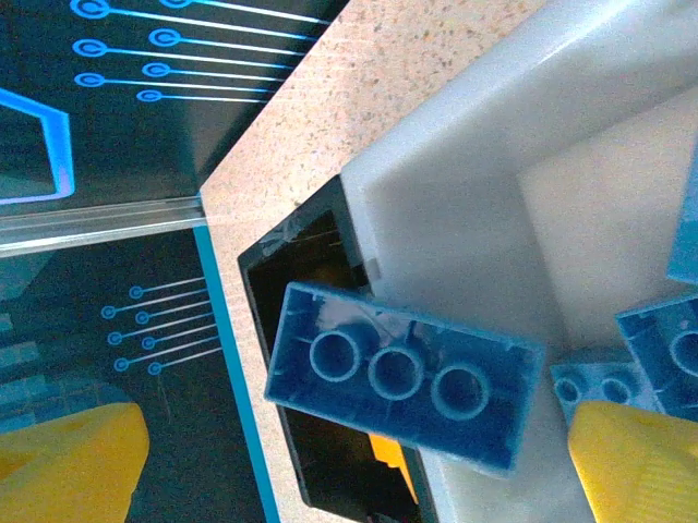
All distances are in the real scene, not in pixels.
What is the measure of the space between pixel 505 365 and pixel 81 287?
2.008 feet

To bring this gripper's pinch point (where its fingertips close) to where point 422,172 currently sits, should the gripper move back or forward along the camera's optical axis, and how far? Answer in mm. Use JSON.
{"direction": "forward", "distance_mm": 32}

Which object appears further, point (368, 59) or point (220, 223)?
point (220, 223)

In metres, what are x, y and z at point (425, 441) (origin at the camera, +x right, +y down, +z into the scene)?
(0.018, 0.043, 0.103)

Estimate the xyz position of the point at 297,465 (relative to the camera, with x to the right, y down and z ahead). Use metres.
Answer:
(-0.029, 0.107, 0.227)

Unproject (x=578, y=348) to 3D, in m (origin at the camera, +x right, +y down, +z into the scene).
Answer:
(0.088, 0.032, 0.165)

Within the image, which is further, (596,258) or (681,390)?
(596,258)

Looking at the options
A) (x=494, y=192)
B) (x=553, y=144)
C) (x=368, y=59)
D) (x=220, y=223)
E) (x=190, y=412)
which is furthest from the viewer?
(x=190, y=412)

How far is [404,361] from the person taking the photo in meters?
0.110

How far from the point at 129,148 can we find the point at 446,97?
385 millimetres

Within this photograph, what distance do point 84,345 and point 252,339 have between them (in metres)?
0.247

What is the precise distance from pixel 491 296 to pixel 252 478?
0.615m

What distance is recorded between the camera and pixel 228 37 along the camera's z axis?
0.872 ft

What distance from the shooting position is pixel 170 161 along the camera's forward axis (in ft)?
1.514

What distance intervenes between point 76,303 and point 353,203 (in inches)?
22.17

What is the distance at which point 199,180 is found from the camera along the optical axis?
0.552 m

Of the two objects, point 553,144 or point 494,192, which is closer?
point 553,144

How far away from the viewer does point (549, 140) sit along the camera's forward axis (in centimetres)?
13.7

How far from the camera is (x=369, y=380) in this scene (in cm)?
11.2

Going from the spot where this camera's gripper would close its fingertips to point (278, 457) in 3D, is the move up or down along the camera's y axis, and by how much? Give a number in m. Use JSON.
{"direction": "down", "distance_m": 0.193}

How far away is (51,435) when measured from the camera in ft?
0.244

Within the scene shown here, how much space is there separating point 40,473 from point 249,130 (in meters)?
0.361

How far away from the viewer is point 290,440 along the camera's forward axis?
22.8 cm

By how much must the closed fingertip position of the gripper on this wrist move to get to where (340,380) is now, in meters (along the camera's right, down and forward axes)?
(-0.004, -0.006, 0.014)

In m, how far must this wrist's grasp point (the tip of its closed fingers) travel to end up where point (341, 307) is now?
0.032

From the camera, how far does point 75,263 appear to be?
1.859ft

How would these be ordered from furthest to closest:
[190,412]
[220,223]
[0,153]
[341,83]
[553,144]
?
[190,412] > [220,223] > [0,153] > [341,83] > [553,144]
